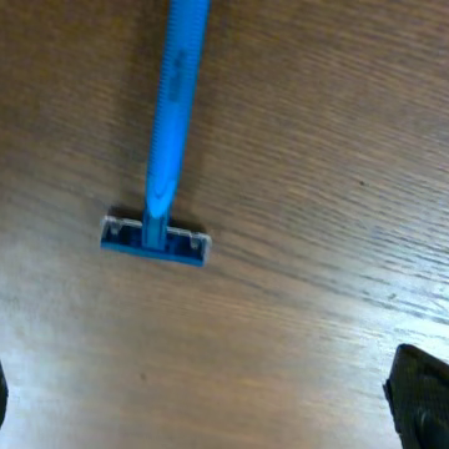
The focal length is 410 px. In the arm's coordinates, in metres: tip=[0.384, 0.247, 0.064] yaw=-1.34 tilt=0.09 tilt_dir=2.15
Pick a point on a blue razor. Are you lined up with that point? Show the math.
Blue razor: at (147, 238)
Where the gripper would land: (213, 225)
Offset right in the picture: about -0.024 m
Offset up in the picture: about 0.000 m
Picture right, in the arm's axes = (cos(yaw), sin(yaw)) = (cos(-1.34), sin(-1.34)) = (0.229, -0.973)
Picture up, in the arm's axes = (-sin(yaw), cos(yaw)) = (0.973, 0.229)
Move = offset right * picture right + offset up * picture up = -0.024 * (0.229, -0.973) + 0.000 * (0.973, 0.229) = (-0.005, 0.023) m
Target = tip + move = (0.384, 0.247) + (-0.005, 0.023) = (0.379, 0.270) m
Distance to move = sqrt((-0.005)^2 + 0.023^2) = 0.024 m
Lined up (within 0.02 m)? 0.024 >= 0.02, so no
